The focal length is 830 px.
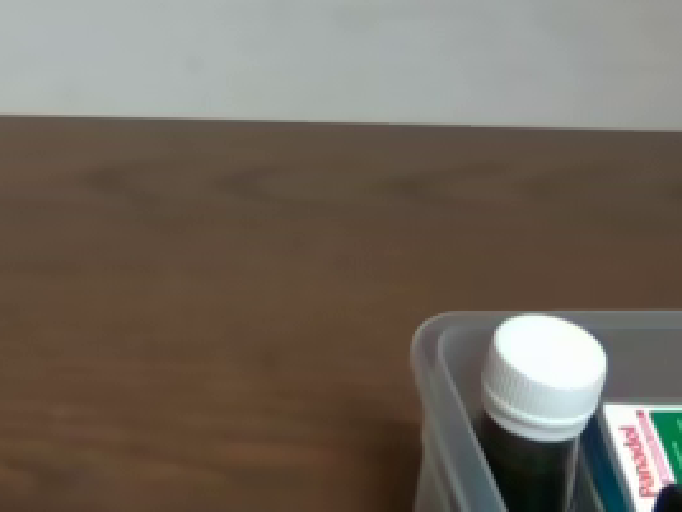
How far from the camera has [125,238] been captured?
46.3 centimetres

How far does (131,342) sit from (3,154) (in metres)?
0.223

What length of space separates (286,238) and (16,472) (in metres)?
0.220

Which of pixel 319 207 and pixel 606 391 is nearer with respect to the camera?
pixel 606 391

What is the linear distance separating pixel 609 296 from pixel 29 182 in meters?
0.351

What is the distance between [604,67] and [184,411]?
437 mm

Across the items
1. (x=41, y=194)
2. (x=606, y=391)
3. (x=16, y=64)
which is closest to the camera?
(x=606, y=391)

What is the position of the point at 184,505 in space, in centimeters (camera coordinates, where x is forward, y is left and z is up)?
(30.9, 6.0, -9.4)

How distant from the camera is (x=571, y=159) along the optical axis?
0.622 m

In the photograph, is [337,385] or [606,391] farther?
[337,385]

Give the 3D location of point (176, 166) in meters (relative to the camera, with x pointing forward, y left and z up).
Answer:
(0.545, 0.111, 0.060)

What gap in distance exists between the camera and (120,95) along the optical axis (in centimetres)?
58.6

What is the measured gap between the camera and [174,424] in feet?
1.130

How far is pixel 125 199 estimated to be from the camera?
497mm

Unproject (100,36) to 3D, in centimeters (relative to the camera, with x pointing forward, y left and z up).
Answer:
(56.0, 16.9, 15.3)

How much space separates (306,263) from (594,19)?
30.4cm

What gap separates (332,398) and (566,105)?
372 millimetres

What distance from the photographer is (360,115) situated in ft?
2.056

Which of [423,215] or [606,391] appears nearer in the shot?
[606,391]

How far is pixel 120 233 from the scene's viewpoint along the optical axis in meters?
0.465

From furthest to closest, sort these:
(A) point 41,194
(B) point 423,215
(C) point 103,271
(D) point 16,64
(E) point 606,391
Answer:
(D) point 16,64, (B) point 423,215, (A) point 41,194, (C) point 103,271, (E) point 606,391

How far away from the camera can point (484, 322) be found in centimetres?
25.9

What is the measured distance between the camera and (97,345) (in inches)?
14.93
